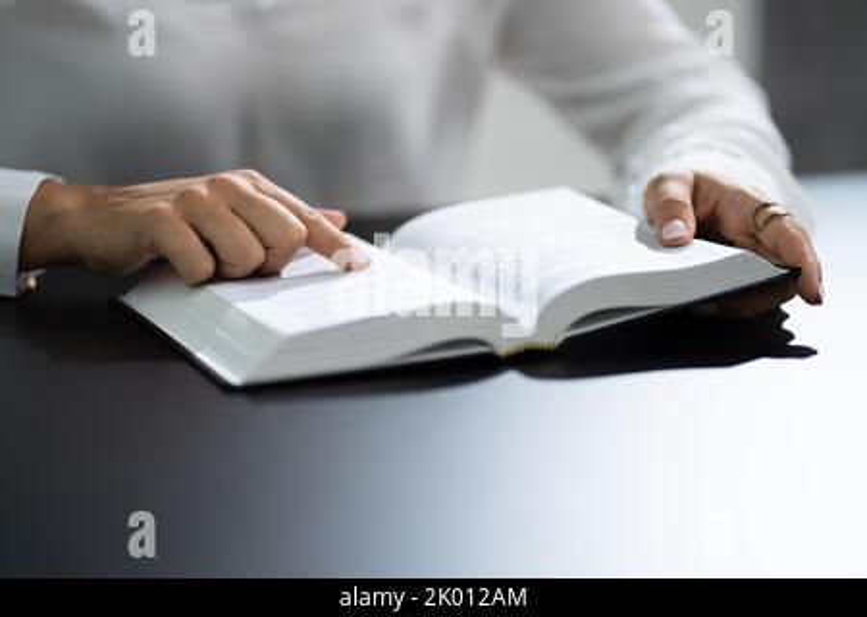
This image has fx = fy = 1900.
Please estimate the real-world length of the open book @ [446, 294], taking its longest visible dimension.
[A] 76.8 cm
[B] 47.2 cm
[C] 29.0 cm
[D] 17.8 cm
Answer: [C] 29.0 cm
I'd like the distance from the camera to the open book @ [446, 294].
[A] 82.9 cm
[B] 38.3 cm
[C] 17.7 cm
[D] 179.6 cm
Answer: [A] 82.9 cm
